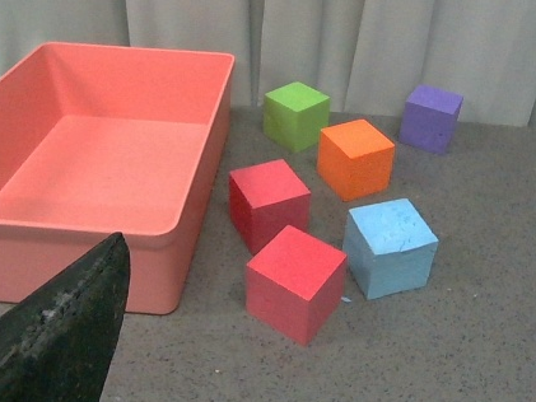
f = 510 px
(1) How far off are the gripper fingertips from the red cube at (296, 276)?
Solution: 297 millimeters
